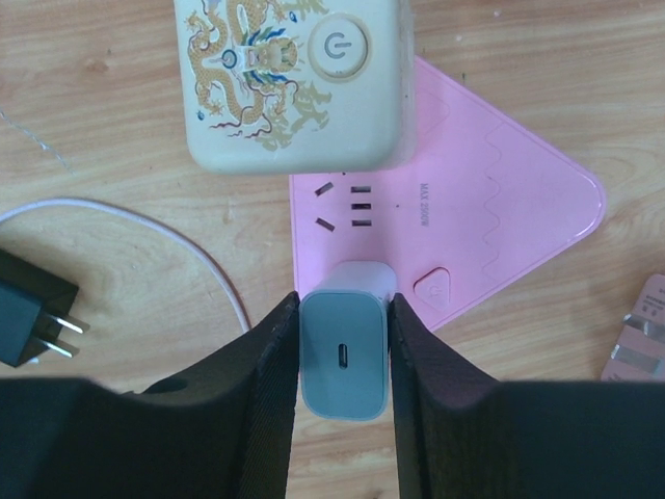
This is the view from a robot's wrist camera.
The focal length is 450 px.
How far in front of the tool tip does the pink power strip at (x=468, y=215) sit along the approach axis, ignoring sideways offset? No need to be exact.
4 cm
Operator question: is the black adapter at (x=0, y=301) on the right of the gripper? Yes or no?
no
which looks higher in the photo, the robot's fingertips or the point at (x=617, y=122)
the point at (x=617, y=122)
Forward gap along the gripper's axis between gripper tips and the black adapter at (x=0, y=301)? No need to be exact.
2 cm
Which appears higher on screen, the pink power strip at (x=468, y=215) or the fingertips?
the pink power strip at (x=468, y=215)
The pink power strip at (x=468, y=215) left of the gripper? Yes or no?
no
